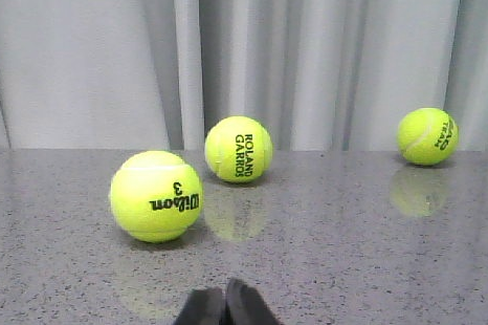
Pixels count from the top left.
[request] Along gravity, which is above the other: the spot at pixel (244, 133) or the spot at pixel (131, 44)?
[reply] The spot at pixel (131, 44)
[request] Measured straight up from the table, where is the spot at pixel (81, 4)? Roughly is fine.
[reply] ~16 cm
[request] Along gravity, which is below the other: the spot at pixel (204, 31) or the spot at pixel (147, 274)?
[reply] The spot at pixel (147, 274)
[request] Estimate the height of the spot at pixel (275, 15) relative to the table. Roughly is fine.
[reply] ~16 cm
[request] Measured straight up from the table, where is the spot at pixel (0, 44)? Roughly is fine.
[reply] ~12 cm
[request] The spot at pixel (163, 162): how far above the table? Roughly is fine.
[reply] ~6 cm
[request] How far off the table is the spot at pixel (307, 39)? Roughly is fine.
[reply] ~13 cm
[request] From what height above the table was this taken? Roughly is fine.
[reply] ~16 cm
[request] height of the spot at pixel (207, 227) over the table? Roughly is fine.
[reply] ~0 cm
